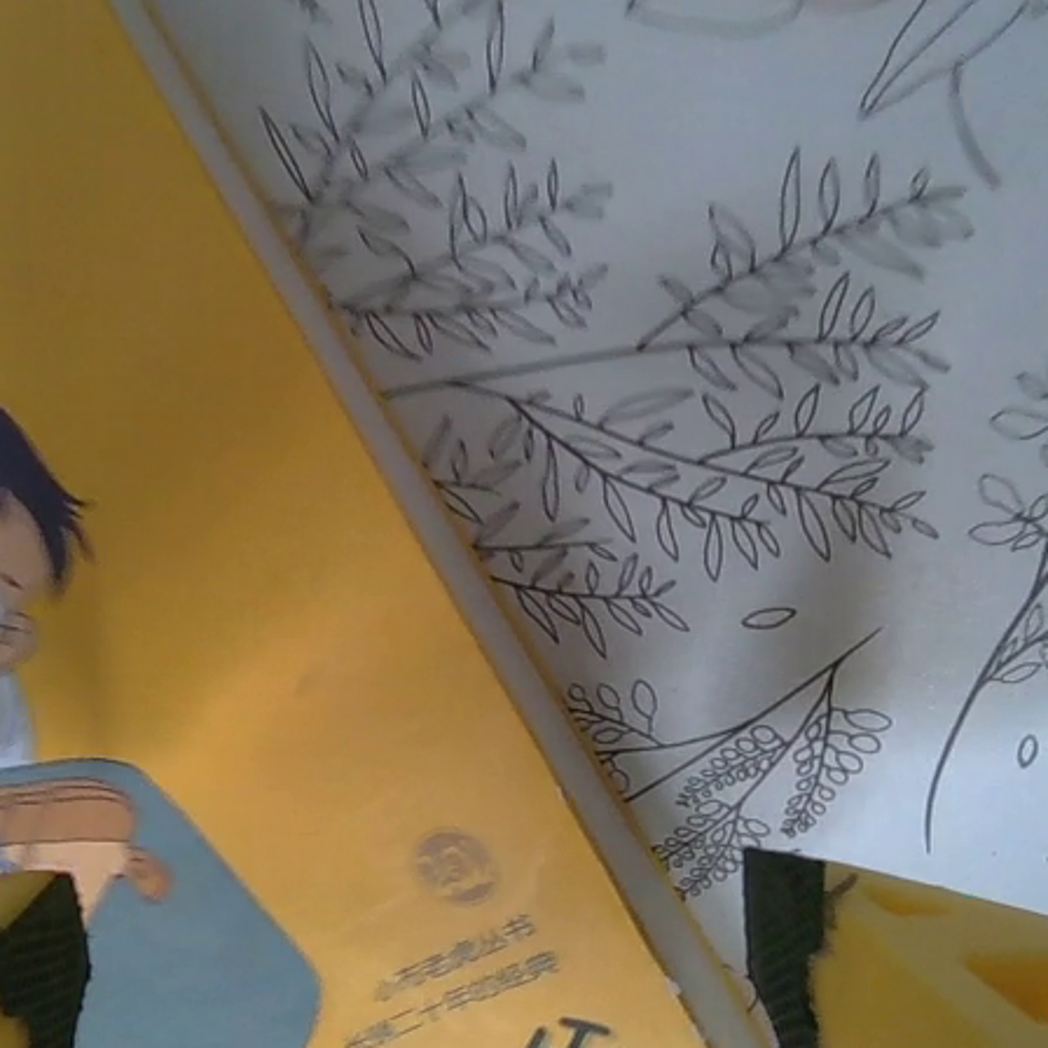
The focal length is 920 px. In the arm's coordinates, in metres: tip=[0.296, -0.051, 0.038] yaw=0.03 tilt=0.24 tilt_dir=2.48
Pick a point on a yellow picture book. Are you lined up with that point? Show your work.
Yellow picture book: pixel (76, 609)
Where the gripper would land: (436, 850)
Offset right in the picture ≈ -0.040 m
Offset up in the picture ≈ 0.027 m
Picture right, in the arm's axes = (cos(yaw), sin(yaw)) = (cos(0.03), sin(0.03)) = (1.000, 0.030)
Picture up, in the arm's axes = (-sin(yaw), cos(yaw)) = (-0.030, 1.000)
Move = offset right × picture right + offset up × picture up = -0.040 × (1.000, 0.030) + 0.027 × (-0.030, 1.000) = (-0.041, 0.026) m
New position = tip + move = (0.296, -0.051) + (-0.041, 0.026) = (0.255, -0.025) m
Length of the move = √((-0.041)² + 0.026²) = 0.049 m
Lined up (within 0.02 m)? 0.049 ≥ 0.02, so no
